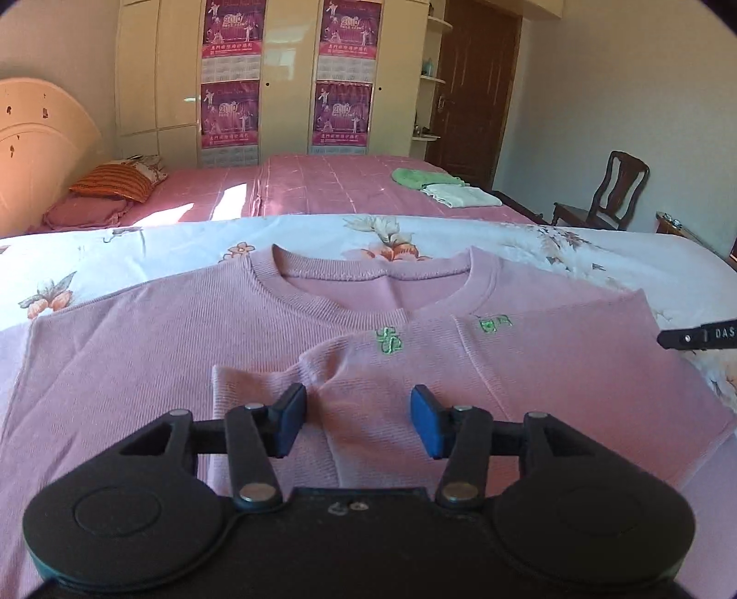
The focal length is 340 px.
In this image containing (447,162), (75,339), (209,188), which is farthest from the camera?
(447,162)

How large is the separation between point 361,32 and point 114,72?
163.3 centimetres

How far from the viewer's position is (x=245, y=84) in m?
1.731

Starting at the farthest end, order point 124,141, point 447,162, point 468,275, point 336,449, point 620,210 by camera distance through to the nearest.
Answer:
point 447,162
point 620,210
point 124,141
point 468,275
point 336,449

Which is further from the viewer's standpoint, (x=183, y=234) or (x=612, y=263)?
(x=612, y=263)

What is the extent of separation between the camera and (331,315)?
209mm

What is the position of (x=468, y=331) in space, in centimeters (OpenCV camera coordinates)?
(6.7, 1.1, 20.5)

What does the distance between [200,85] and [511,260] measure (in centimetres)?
223.9

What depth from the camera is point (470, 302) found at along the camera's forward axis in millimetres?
235

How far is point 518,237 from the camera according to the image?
13.66 inches

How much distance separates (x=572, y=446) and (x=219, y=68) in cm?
238.2

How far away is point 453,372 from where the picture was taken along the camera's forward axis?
0.179 metres

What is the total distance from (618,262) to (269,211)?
36.25 inches

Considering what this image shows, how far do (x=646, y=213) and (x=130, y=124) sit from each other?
11.476 ft

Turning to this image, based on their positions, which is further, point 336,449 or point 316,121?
point 316,121

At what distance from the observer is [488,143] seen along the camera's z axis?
2.863 meters

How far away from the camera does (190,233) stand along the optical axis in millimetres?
282

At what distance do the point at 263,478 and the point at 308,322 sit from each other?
0.140 m

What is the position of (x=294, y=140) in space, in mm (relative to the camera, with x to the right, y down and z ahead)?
(-440, -1154, 2056)

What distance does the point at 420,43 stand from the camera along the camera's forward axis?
1.808 meters

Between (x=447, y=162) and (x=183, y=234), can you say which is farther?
(x=447, y=162)

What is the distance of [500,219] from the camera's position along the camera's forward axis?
111.6 cm

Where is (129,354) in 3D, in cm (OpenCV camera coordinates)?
(-13.0, 2.3, 16.1)
